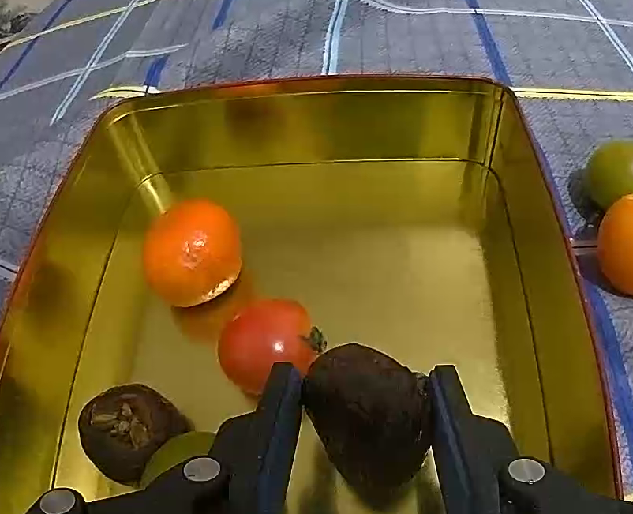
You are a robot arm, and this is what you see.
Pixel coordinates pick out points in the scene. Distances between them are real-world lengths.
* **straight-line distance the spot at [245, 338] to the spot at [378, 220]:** 3 inches
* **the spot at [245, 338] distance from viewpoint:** 6 inches
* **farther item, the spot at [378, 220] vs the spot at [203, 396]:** the spot at [378, 220]
